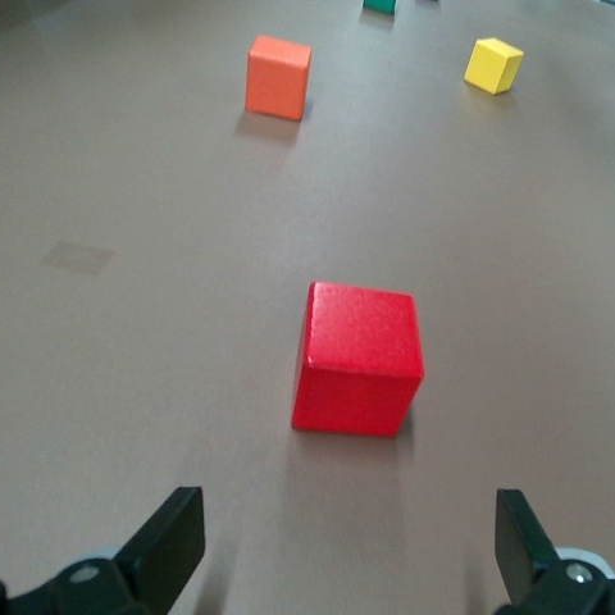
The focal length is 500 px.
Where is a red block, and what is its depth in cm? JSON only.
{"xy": [359, 374], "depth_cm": 20.1}
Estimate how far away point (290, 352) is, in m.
0.255
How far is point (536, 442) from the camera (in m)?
0.251
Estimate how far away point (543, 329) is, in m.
0.318
